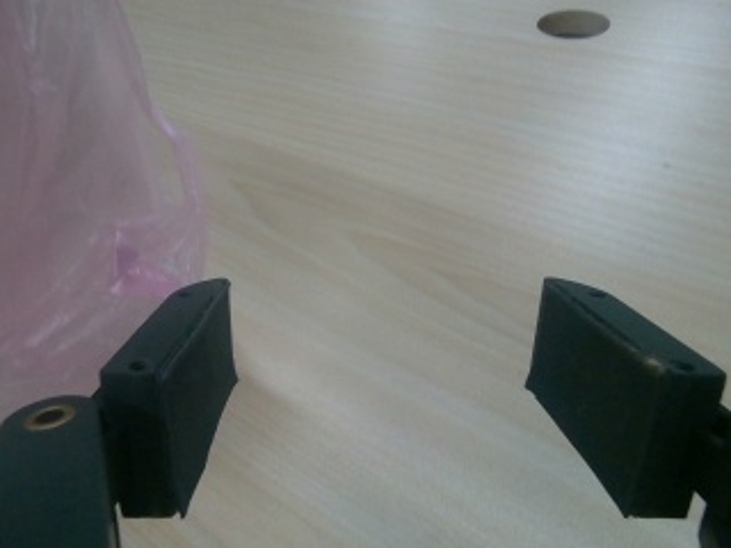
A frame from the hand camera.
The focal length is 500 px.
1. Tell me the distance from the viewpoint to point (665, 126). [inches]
11.2
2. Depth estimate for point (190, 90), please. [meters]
0.367
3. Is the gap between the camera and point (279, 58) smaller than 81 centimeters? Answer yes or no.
Yes
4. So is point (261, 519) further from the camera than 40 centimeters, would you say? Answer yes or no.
No
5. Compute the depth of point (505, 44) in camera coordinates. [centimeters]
36.5
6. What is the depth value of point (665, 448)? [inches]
2.8
